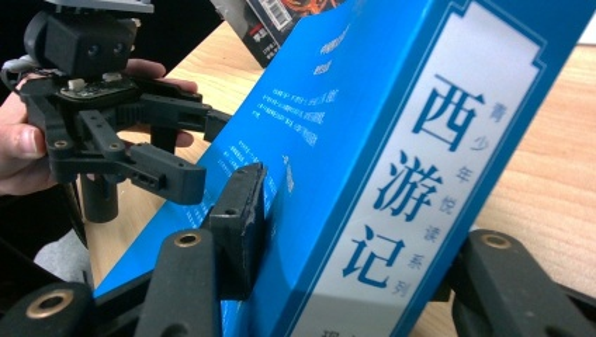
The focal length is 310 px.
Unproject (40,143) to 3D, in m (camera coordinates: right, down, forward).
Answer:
(-0.143, -0.014, 0.169)

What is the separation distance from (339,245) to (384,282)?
0.014m

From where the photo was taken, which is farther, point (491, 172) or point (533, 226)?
point (533, 226)

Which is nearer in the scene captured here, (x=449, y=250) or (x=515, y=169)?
(x=449, y=250)

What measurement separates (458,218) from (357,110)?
31mm

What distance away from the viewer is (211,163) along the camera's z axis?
7.49 inches

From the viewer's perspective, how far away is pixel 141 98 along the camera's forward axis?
209mm

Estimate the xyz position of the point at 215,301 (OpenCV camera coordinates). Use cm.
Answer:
(-1.4, 2.3, 5.2)

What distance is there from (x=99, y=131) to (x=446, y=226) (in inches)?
6.84

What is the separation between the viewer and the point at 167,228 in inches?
7.23

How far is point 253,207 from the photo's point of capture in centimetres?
7.8

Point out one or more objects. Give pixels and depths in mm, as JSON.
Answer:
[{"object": "book", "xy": [394, 106], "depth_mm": 56}]

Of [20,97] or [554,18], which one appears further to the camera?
[20,97]

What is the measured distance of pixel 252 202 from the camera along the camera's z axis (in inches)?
3.08

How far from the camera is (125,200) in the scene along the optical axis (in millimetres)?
336

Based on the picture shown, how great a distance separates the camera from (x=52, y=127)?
0.511ft

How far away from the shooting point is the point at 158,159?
15.2cm

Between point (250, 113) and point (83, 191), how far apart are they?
0.145 metres
